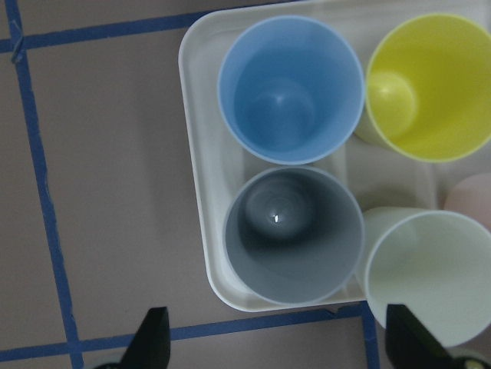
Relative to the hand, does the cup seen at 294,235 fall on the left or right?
right
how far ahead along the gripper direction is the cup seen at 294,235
9.8 cm
